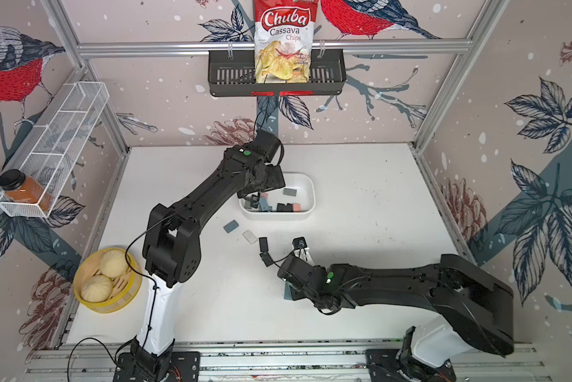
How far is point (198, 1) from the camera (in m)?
0.880
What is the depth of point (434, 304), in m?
0.448
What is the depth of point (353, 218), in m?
1.014
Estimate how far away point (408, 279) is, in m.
0.508
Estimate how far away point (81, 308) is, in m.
0.835
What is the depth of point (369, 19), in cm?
91.8
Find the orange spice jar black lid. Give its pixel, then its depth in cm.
(18, 186), 60.3 cm
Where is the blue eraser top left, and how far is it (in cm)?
(231, 225), 99.9 cm
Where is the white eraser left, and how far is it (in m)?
(247, 234), 0.978 m
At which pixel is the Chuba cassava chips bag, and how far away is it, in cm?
(284, 22), 86.4 cm
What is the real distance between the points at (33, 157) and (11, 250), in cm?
22.0
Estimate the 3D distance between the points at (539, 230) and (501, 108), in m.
0.332
